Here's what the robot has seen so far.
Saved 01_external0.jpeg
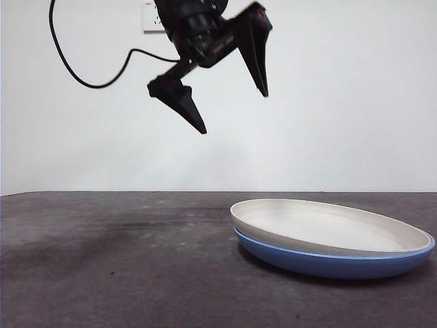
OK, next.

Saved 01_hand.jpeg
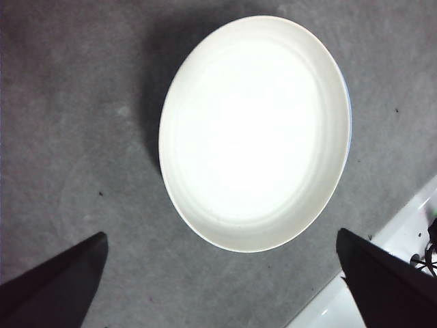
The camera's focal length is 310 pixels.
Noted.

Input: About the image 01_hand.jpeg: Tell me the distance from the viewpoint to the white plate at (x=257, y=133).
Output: The white plate at (x=257, y=133) sits about 29.7 centimetres away.
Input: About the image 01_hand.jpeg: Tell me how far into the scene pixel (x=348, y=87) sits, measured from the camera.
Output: About 34.8 centimetres.
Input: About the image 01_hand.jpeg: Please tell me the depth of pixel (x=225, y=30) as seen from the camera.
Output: I'd say 24.5 centimetres.
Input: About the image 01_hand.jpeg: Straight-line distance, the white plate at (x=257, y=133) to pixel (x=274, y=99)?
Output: Just about 3.7 centimetres.
